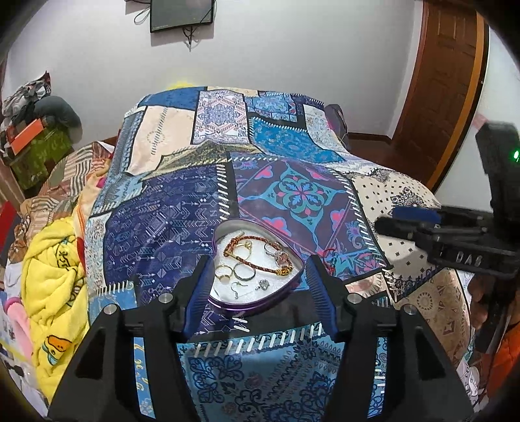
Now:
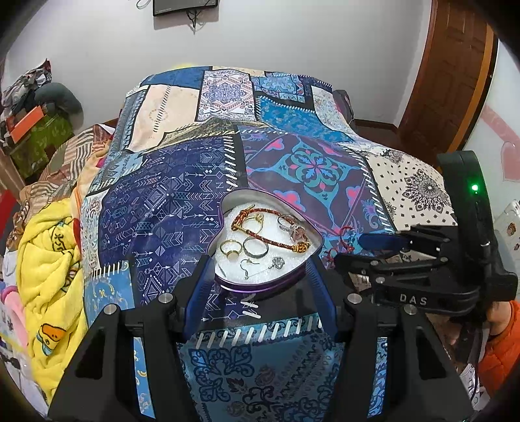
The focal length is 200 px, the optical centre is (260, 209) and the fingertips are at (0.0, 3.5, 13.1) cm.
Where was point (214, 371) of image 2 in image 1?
[210, 377]
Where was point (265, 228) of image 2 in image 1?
[253, 254]
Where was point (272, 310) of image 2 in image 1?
[259, 325]
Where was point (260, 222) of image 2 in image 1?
[249, 249]
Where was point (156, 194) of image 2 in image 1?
[156, 222]
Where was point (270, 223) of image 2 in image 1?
[258, 250]
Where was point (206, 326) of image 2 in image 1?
[203, 338]
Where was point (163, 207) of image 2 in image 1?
[163, 234]
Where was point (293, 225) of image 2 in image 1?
[278, 251]
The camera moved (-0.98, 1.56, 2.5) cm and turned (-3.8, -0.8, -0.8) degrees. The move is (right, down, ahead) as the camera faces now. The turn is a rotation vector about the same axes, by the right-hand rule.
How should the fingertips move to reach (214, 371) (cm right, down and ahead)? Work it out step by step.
In image 1: (210, 377)
Lens distortion: too large to triangulate
Depth ≈ 11.2 cm
Right of the camera ≈ -3.6 cm
Down from the camera ≈ 12.5 cm
Offset = (right, down, depth) − fingertips = (-3.6, 12.5, 11.2) − (0.0, 3.5, 13.1) = (-3.6, 9.0, -1.9) cm
Between the fingers? no
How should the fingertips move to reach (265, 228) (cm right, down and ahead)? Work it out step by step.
In image 1: (253, 254)
Lens distortion: too large to triangulate
Depth ≈ 18.0 cm
Right of the camera = (x − centre x) × depth ÷ focal length = (265 − 260) × 18.0 ÷ 200 = 0.5 cm
Down from the camera = (y − centre y) × depth ÷ focal length = (228 − 209) × 18.0 ÷ 200 = 1.7 cm
Offset = (right, down, depth) − fingertips = (0.5, 1.7, 18.0) − (0.0, 3.5, 13.1) = (0.5, -1.8, 4.9) cm
Between the fingers? no
